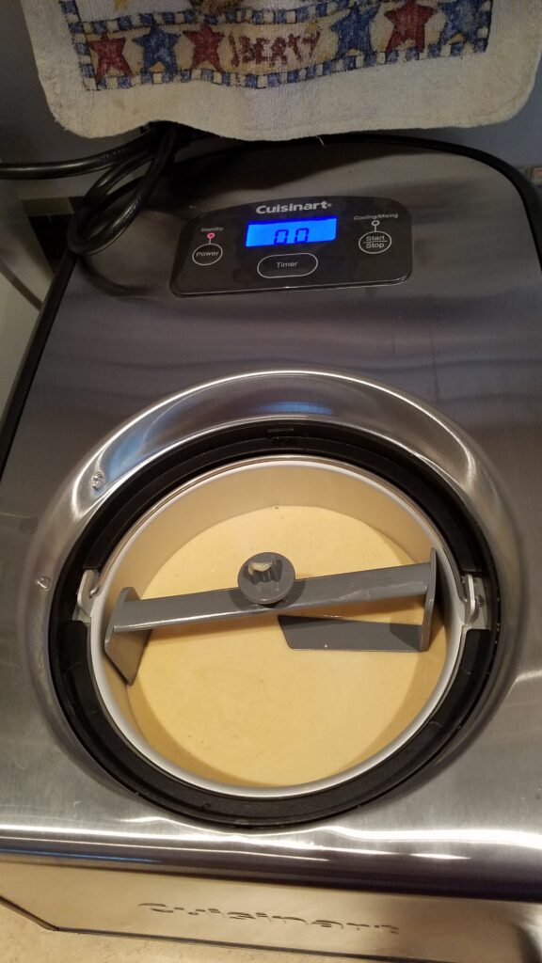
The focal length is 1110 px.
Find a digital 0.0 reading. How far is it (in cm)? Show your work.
Pixel: (291, 232)
Endpoints: (246, 236), (336, 228)
Size in pixels = √((336 - 246)² + (236 - 228)²) = 90 px
True size ≈ 5.3 cm
Depth = focal length · true size / size in pixels = 1110 · 5.3 / 90 = 65.4 cm
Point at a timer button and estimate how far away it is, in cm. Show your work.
Pixel: (287, 265)
Endpoints: (258, 268), (317, 263)
Size in pixels = √((317 - 258)² + (268 - 263)²) = 59 px
True size ≈ 3.4 cm
Depth = focal length · true size / size in pixels = 1110 · 3.4 / 59 = 64.0 cm
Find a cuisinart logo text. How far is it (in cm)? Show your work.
Pixel: (294, 207)
Endpoints: (256, 210), (332, 204)
Size in pixels = √((332 - 256)² + (210 - 204)²) = 76 px
True size ≈ 4.5 cm
Depth = focal length · true size / size in pixels = 1110 · 4.5 / 76 = 65.7 cm
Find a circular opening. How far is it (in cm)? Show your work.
Pixel: (249, 660)
Endpoints: (149, 762), (403, 496)
Size in pixels = √((403 - 149)² + (762 - 496)²) = 368 px
True size ≈ 18.5 cm
Depth = focal length · true size / size in pixels = 1110 · 18.5 / 368 = 55.8 cm
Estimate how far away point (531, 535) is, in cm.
52.6
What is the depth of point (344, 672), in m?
0.55
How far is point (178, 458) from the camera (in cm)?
59.1
